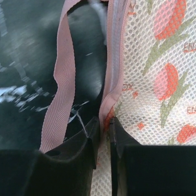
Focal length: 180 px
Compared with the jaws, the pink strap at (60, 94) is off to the left.
